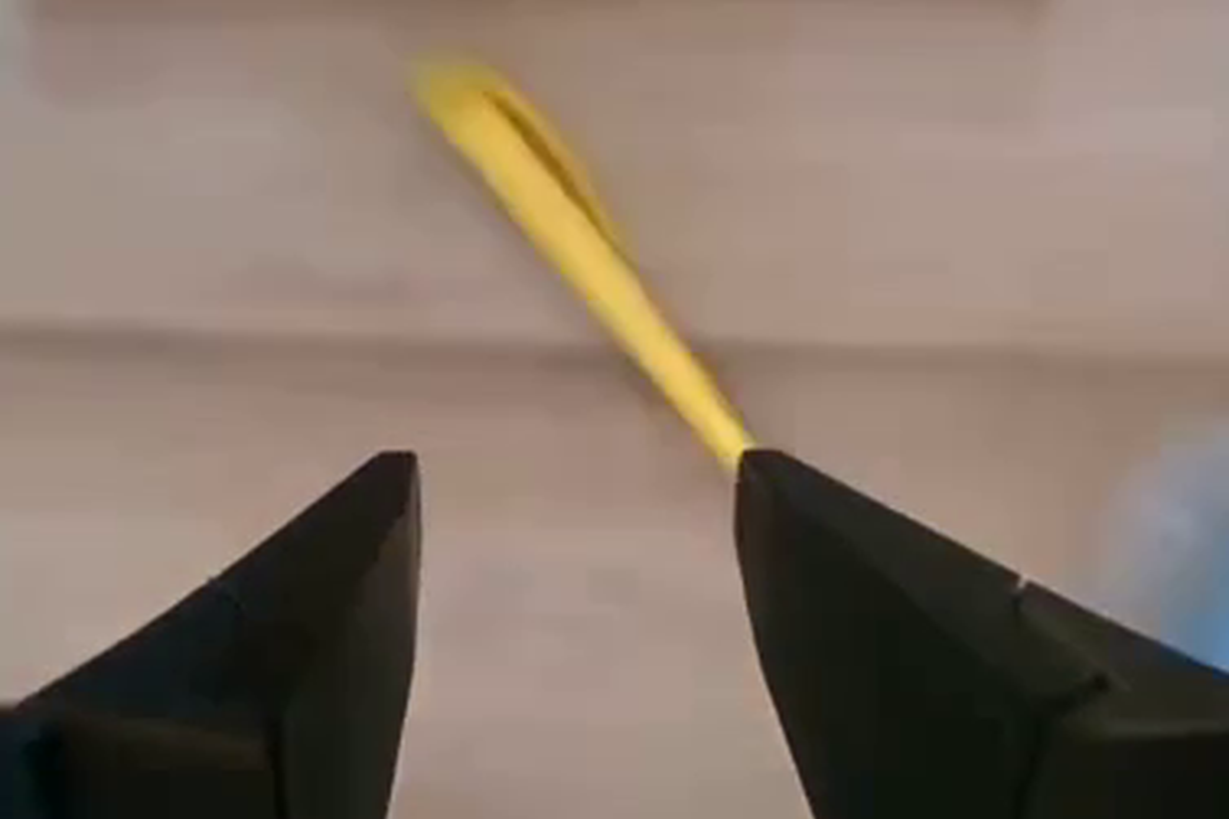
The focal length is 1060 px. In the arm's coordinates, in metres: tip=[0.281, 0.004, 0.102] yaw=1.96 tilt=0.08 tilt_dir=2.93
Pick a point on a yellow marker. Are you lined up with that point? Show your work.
Yellow marker: at (493, 122)
Spot straight below the gripper: (517, 259)
Error right in the picture ≈ -0.004 m
Error up in the picture ≈ 0.029 m
Picture right, in the arm's axes = (cos(yaw), sin(yaw)) = (cos(1.96), sin(1.96)) = (-0.379, 0.925)
Picture up, in the arm's axes = (-sin(yaw), cos(yaw)) = (-0.925, -0.379)
Move = error right × picture right + error up × picture up = -0.004 × (-0.379, 0.925) + 0.029 × (-0.925, -0.379) = (-0.025, -0.015) m
Goal = tip + move = (0.281, 0.004) + (-0.025, -0.015) = (0.256, -0.011) m
Length of the move = √((-0.025)² + (-0.015)²) = 0.029 m
Lined up (within 0.02 m)? 0.029 ≥ 0.02, so no
